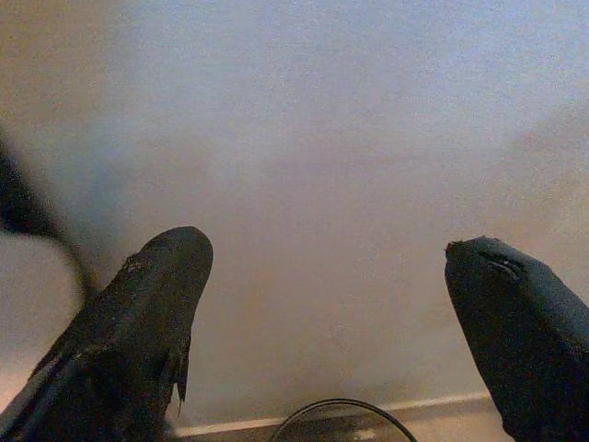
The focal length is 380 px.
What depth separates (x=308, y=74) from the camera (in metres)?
0.250

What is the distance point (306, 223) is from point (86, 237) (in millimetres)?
195

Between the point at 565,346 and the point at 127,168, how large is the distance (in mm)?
287

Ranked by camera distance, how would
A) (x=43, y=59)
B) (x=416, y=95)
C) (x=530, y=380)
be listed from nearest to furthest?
(x=530, y=380)
(x=43, y=59)
(x=416, y=95)

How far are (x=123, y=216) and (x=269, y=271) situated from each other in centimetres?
15.2

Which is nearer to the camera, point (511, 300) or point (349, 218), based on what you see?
point (511, 300)

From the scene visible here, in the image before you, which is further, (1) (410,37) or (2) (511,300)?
(1) (410,37)

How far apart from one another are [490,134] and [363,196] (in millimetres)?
114

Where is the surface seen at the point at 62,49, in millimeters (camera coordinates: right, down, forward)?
(-138, -101, 218)

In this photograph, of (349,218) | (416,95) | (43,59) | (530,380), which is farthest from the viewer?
(349,218)

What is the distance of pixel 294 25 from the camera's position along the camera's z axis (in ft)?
0.745

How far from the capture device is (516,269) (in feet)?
0.255

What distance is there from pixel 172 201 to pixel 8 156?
0.111m

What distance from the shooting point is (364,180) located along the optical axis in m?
0.324

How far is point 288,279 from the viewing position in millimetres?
413

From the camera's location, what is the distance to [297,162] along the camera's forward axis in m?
0.301

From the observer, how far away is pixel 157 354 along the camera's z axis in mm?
69

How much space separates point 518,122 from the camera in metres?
0.300

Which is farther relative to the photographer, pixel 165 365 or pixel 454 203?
pixel 454 203

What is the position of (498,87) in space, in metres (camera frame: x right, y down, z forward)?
(0.146, -0.099, 0.275)

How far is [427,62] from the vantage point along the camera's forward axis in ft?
0.835

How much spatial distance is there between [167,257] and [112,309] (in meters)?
0.018

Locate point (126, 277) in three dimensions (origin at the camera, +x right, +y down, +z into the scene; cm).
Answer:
(-3.3, 1.1, 7.3)
